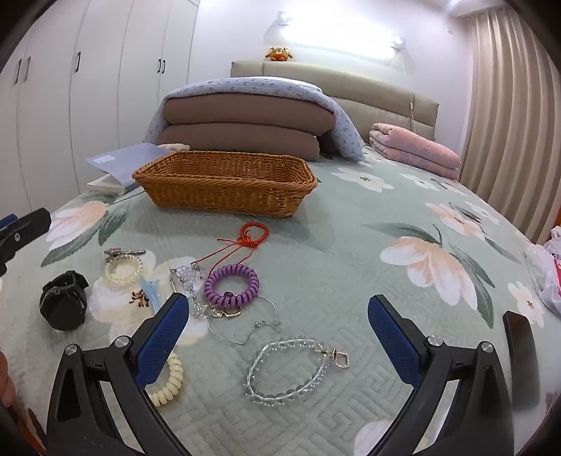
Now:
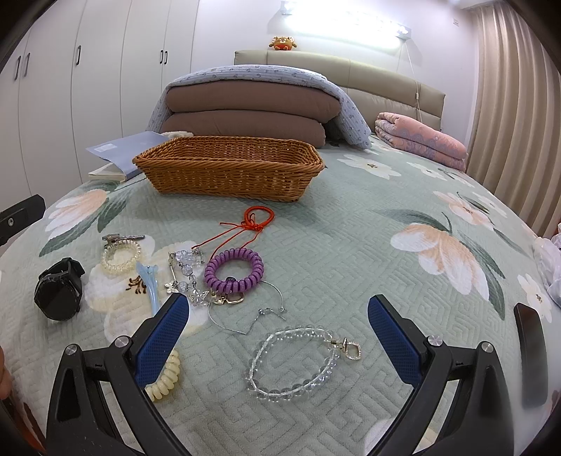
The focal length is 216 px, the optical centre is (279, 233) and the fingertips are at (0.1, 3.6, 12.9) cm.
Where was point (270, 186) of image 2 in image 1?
[265, 203]
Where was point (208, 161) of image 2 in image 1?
[205, 179]
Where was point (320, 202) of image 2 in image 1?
[314, 218]
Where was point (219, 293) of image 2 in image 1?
[218, 307]
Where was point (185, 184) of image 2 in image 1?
[183, 199]
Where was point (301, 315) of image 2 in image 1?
[294, 327]
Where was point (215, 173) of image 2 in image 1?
[212, 190]
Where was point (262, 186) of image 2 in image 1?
[257, 203]
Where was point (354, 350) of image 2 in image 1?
[343, 358]
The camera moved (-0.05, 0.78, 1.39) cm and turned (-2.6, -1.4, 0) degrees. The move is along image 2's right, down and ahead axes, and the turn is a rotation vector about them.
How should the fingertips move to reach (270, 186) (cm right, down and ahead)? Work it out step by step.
Match in image 1: (265, 203)
Lens distortion: small
Without the rotation = (265, 203) rotated by (2.6, 1.4, 0) degrees = (270, 193)
Parallax in y = 193 - 186 = 7 px, too small to triangulate
Estimated depth ≈ 28.9 cm
Right of the camera = (x - centre x) * depth / focal length = (270 - 279) * 28.9 / 216 = -1.2 cm
Down from the camera = (y - centre y) * depth / focal length = (186 - 233) * 28.9 / 216 = -6.3 cm
From the fingertips = (right, down, depth) - fingertips = (-1.2, -6.3, 28.9) - (0.1, 3.6, 12.9) = (-1.3, -9.9, 16.0) cm
Is that point where the fingertips would close? no
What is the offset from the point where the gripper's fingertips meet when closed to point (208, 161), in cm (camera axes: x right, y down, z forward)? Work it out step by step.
Match in image 1: (205, 179)
Lens distortion: small
Without the rotation = (205, 179) rotated by (2.6, 1.4, 0) degrees = (210, 169)
Parallax in y = 169 - 161 = 8 px, too small to triangulate
Estimated depth ≈ 24.9 cm
Right of the camera ≈ -8.9 cm
Down from the camera ≈ -9.1 cm
From the fingertips = (right, down, depth) - fingertips = (-8.9, -9.1, 24.9) - (0.1, 3.6, 12.9) = (-9.0, -12.7, 12.0) cm
Is that point where the fingertips would close? no
